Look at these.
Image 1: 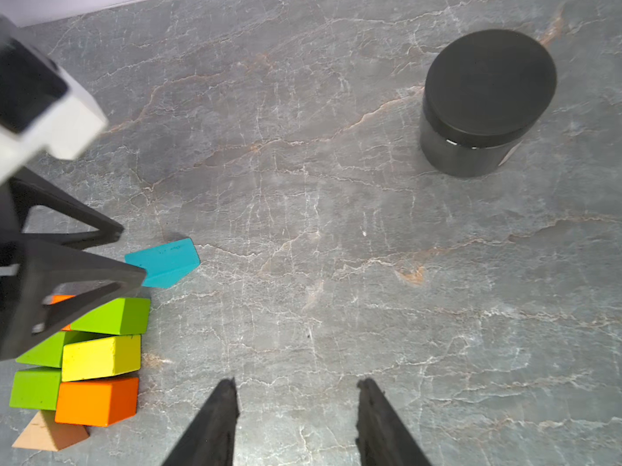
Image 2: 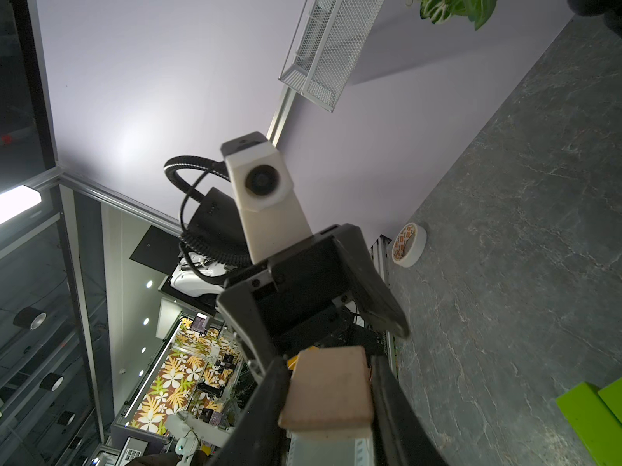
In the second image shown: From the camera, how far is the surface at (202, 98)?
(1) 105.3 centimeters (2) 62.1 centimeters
(2)
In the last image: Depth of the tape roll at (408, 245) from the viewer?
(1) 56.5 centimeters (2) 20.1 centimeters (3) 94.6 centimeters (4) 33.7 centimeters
(1)
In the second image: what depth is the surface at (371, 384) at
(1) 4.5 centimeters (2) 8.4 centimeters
(2)
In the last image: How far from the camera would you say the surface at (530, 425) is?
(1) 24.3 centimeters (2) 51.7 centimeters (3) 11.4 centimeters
(1)
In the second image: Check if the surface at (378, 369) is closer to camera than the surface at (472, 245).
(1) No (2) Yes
(2)
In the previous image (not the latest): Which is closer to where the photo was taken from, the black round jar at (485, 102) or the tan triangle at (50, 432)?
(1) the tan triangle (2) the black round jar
(2)
